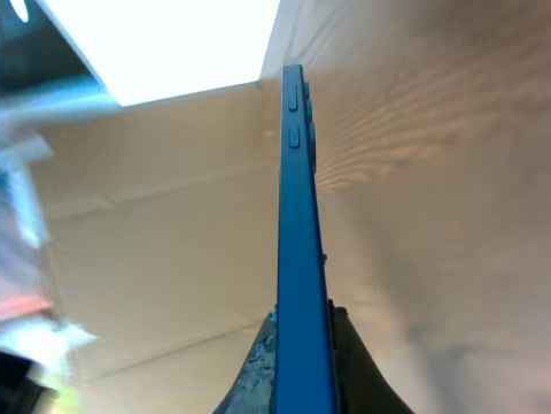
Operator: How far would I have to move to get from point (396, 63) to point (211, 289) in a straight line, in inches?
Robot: 29.3
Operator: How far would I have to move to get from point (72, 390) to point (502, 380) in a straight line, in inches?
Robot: 36.7
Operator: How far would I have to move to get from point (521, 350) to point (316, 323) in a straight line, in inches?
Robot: 11.5
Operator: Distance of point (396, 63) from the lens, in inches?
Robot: 13.7
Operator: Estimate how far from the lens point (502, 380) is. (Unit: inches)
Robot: 12.1
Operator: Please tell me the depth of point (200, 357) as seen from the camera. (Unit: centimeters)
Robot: 93.9
